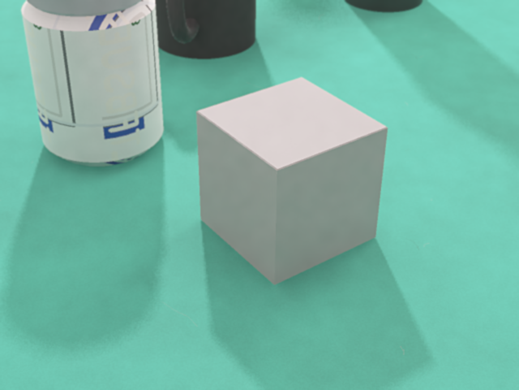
Tell me the distance from the viewpoint to the cube seen at [289, 176]. No need to be exact. -> 31 centimetres.
Which has the lower depth value, the point at [302, 144] or the point at [148, 113]? -> The point at [302, 144].
For this image, determine the depth of the point at [33, 206]. No need to be exact. -> 38 centimetres.
Camera-to-point at [279, 317] range? No need to be exact. -> 32 centimetres.
